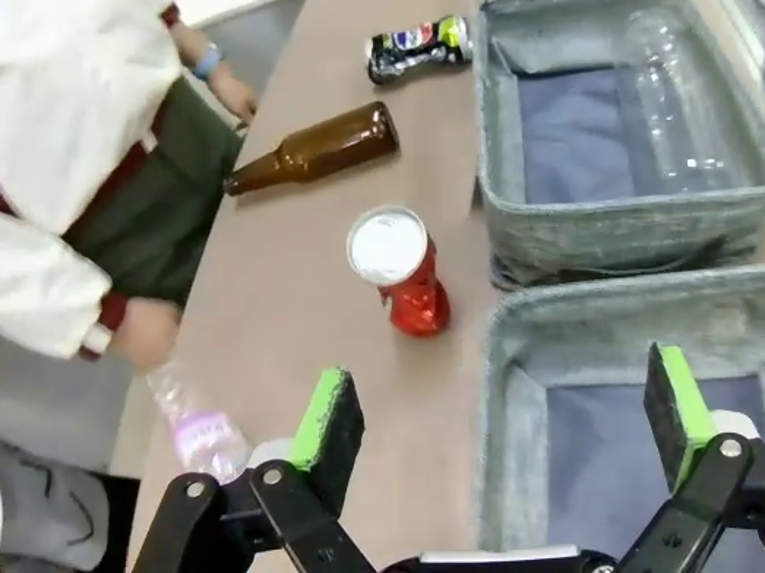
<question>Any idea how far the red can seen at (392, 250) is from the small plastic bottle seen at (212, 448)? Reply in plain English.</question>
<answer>distance from the red can seen at (392, 250) to the small plastic bottle seen at (212, 448) is roughly 20.7 centimetres</answer>
